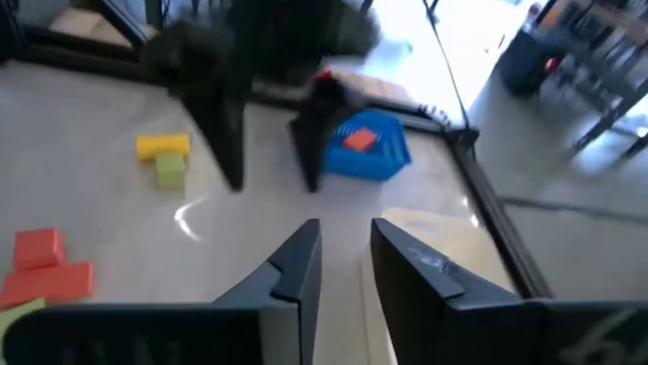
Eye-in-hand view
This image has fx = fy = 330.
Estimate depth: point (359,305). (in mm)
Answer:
I'd estimate 364 millimetres.
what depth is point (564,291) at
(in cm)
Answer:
Its depth is about 157.0 centimetres.
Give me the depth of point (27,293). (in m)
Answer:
About 0.270 metres.
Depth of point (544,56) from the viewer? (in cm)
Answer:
280.6 centimetres.
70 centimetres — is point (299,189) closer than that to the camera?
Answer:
Yes.
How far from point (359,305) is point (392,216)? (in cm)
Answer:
10.5 centimetres
